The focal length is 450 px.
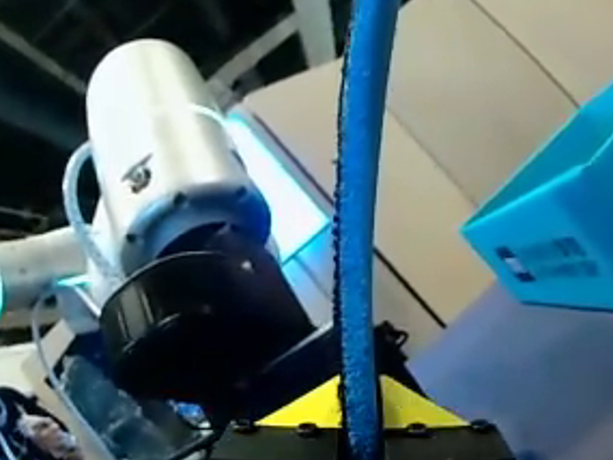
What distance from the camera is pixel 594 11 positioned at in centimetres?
188.4

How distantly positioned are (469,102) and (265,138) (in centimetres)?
108.9

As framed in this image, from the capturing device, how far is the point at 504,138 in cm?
214.5

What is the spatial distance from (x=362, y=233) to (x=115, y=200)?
20.2 cm

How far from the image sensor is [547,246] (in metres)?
0.387

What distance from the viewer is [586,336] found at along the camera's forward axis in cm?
35.5

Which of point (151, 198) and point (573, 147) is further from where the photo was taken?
point (573, 147)

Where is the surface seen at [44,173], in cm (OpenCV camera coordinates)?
(-333.5, -67.2, 500.5)

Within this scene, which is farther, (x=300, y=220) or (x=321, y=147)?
(x=321, y=147)

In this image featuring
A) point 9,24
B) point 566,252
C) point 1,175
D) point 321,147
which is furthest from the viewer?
point 1,175

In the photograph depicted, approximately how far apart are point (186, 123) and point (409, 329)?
1709 millimetres

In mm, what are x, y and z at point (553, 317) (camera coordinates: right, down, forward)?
(280, 103, 457)

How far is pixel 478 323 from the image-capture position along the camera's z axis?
26.86 inches

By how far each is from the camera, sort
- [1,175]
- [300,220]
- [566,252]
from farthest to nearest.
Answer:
[1,175], [300,220], [566,252]

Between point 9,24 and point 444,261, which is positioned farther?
point 9,24

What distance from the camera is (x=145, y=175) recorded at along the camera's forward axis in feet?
0.769

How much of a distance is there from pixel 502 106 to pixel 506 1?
0.628m

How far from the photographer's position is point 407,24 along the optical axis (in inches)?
89.22

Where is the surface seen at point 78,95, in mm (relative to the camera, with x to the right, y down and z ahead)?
(-2612, -1464, 4500)

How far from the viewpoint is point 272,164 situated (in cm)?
190.4

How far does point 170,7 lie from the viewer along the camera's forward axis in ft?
14.262

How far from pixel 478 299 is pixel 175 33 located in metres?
4.898

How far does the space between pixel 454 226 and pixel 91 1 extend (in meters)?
3.954
